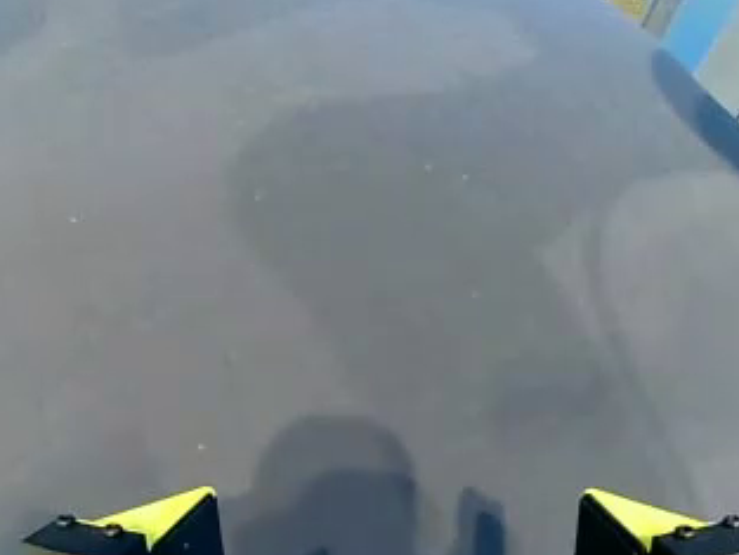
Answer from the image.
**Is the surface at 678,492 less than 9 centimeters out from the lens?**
no

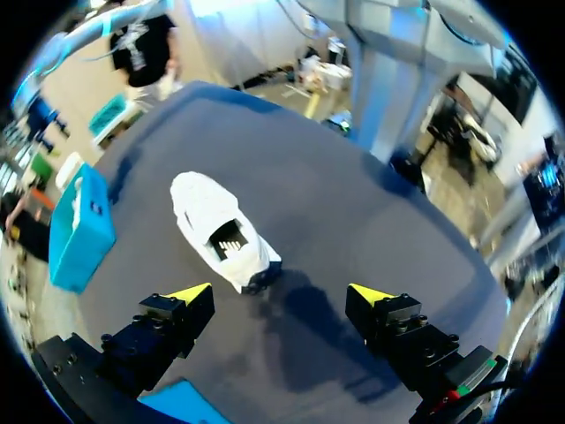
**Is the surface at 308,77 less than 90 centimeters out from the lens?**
no

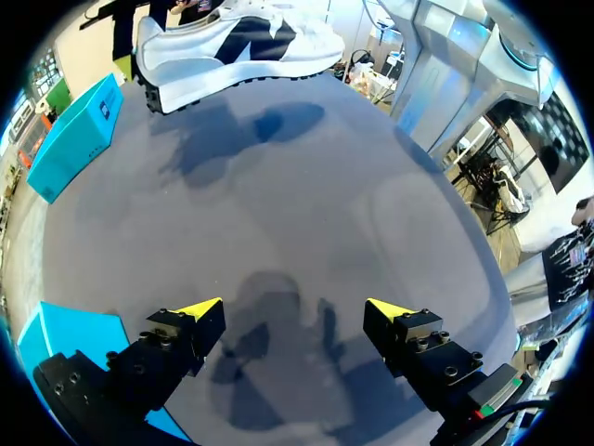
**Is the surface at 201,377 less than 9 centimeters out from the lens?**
no

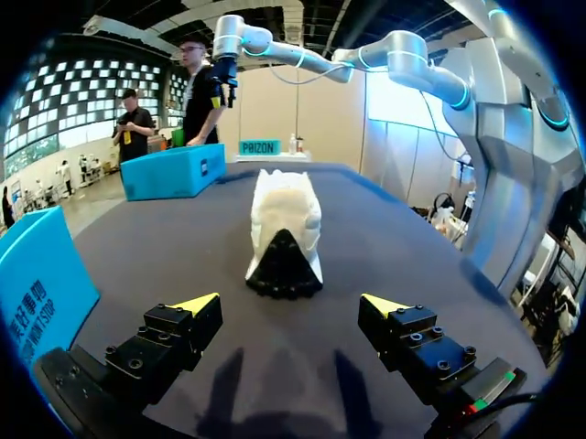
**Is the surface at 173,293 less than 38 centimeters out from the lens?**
yes

